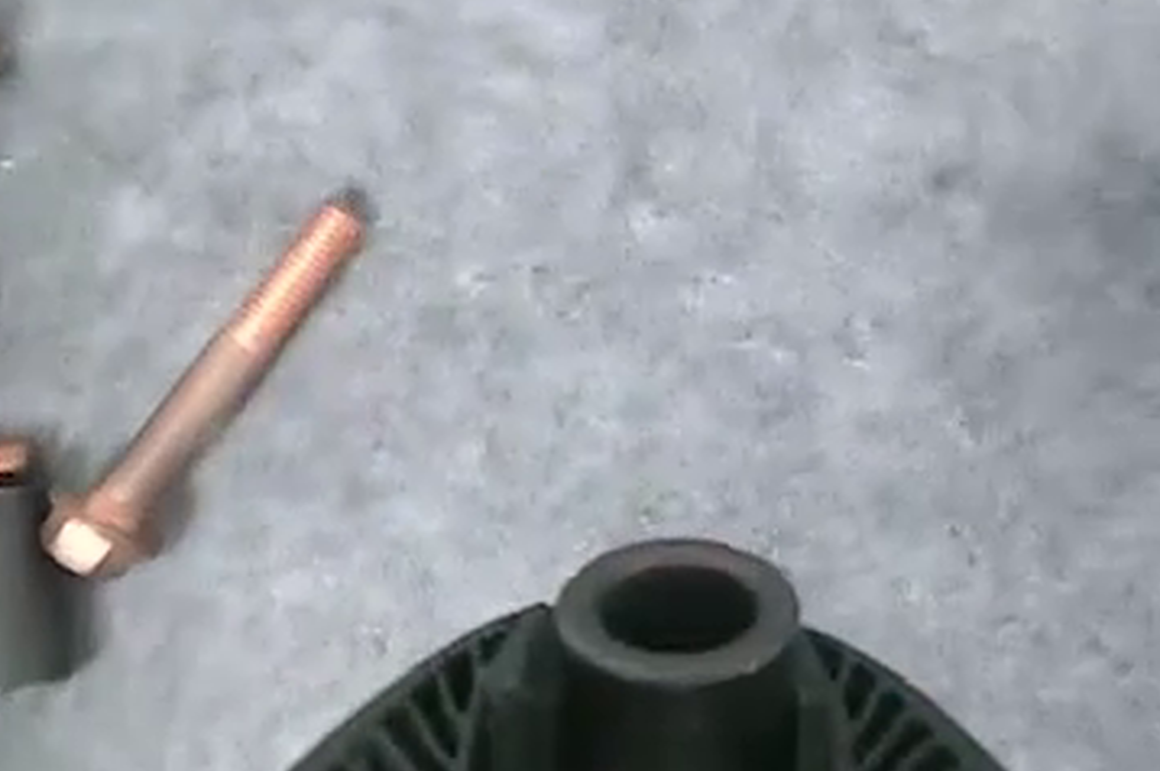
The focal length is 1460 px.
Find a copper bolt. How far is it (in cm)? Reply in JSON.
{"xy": [105, 532], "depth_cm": 24.4}
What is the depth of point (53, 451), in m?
0.259
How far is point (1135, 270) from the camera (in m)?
0.248
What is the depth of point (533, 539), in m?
0.253
